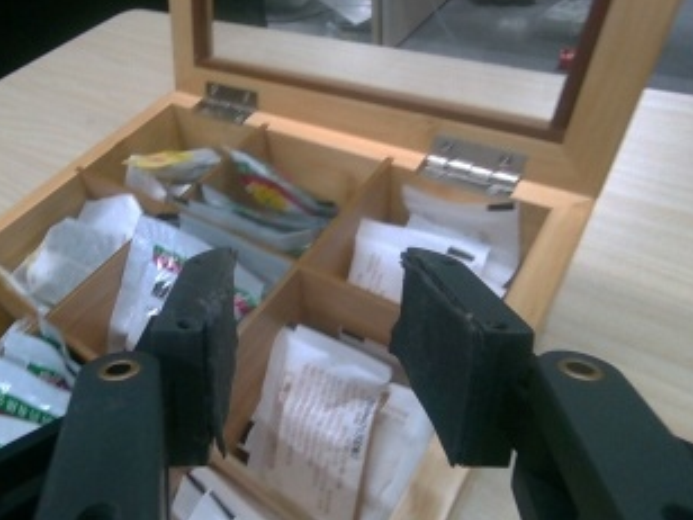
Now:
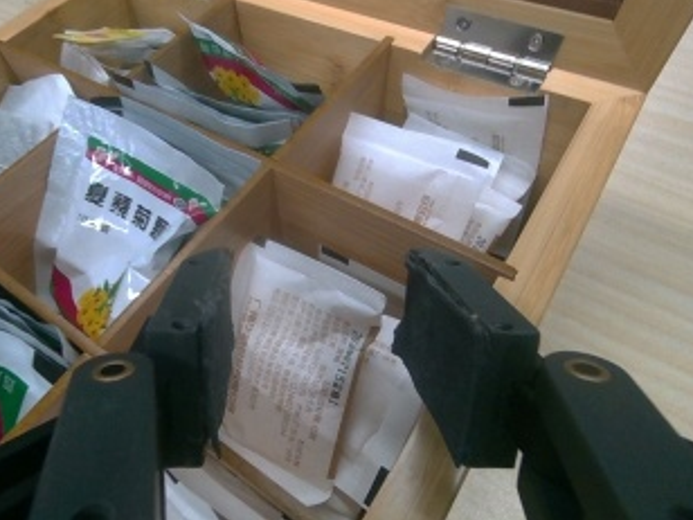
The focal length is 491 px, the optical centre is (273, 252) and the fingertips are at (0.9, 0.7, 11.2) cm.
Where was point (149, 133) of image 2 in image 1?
[202, 242]
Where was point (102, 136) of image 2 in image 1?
[165, 244]
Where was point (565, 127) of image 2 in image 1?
[534, 226]
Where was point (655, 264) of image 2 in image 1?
[638, 335]
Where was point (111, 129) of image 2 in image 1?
[172, 239]
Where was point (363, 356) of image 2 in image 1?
[377, 418]
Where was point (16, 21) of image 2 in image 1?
[93, 151]
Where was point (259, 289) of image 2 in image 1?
[292, 365]
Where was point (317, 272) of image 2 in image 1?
[337, 350]
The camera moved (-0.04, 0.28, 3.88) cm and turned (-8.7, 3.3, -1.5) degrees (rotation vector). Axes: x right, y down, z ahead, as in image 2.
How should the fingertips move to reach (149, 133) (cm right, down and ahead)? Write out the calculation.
Match in image 1: (202, 242)
Lens distortion: small
With the camera's turn undone = (202, 242) rotated by (8.7, -3.3, 1.5) degrees = (173, 164)
Shift in y = 164 - 133 = 31 px
Pixels from centre = 164 - 252 = -88 px
Depth = (focal length × move down - pixels from centre × move ahead) / shift = (491 × 0.28 - (-88) × 3.88) / 31 = (137.48 - (-341.44)) / 31 = 478.92 / 31 = 15.4 cm
Right of the camera = (x - centre x) × depth / focal length = (149 - 273) × 15.4 / 491 = -3.9 cm
Down from the camera = (y - centre y) × depth / focal length = (133 - 252) × 15.4 / 491 = -3.7 cm
From the fingertips = (right, down, depth) - fingertips = (-3.9, -3.7, 15.4) - (0.9, 0.7, 11.2) = (-4.8, -4.4, 4.2) cm
Between the fingers? no
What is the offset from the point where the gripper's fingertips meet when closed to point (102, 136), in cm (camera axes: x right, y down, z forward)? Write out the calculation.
Match in image 1: (165, 244)
Lens distortion: small
With the camera's turn undone = (165, 244) rotated by (8.7, -3.3, 1.5) degrees = (134, 165)
Shift in x = 134 - 102 = 32 px
Pixels from centre = 134 - 273 = -139 px
Depth = (focal length × move right - pixels from centre × move ahead) / shift = (491 × (-0.04) - (-139) × 3.88) / 32 = (-19.64 - (-539.32)) / 32 = 519.68 / 32 = 16.2 cm
Right of the camera = (x - centre x) × depth / focal length = (102 - 273) × 16.2 / 491 = -5.6 cm
Down from the camera = (y - centre y) × depth / focal length = (136 - 252) × 16.2 / 491 = -3.8 cm
From the fingertips = (right, down, depth) - fingertips = (-5.6, -3.8, 16.2) - (0.9, 0.7, 11.2) = (-6.5, -4.5, 5.0) cm
Between the fingers? no
